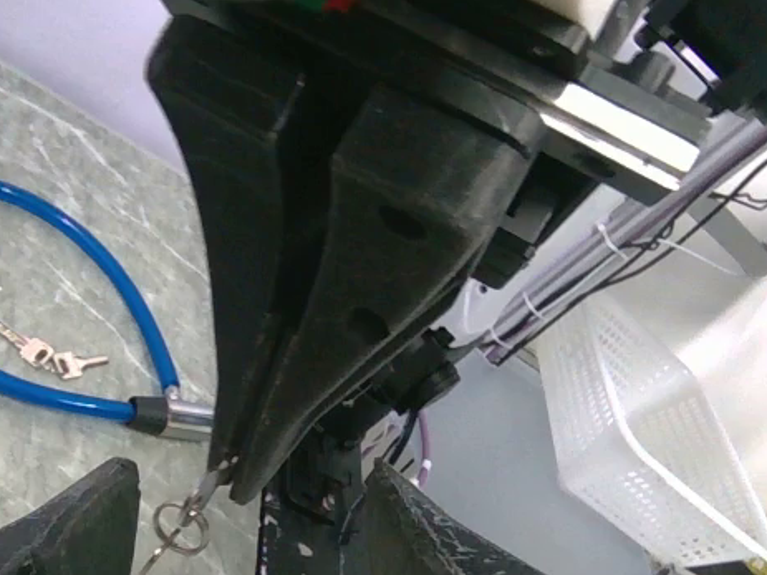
left/right shift for the small metal key at pixel (35,352): Left by 0.150 m.
axial distance tip to the small metal key at pixel (35,352): 0.219 m.
